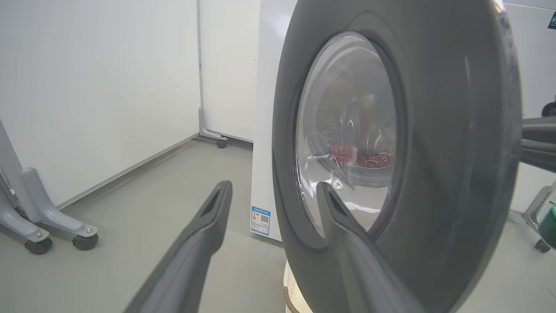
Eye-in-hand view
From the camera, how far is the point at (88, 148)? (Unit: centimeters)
68.9 centimeters from the camera.
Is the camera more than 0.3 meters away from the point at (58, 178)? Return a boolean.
true
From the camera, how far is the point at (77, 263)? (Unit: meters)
About 0.551 meters.
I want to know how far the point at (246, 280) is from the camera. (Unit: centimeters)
Roughly 57.6 centimeters from the viewpoint.
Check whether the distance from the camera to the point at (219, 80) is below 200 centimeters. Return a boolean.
true
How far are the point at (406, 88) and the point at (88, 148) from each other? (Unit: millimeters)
Roughly 917 millimeters.
